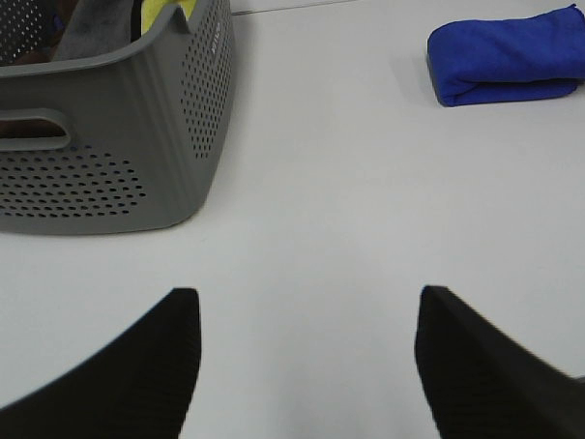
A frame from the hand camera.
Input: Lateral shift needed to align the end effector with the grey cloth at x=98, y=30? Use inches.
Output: left by 7.6 in
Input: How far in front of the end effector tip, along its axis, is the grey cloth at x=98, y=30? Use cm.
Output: 38.6 cm
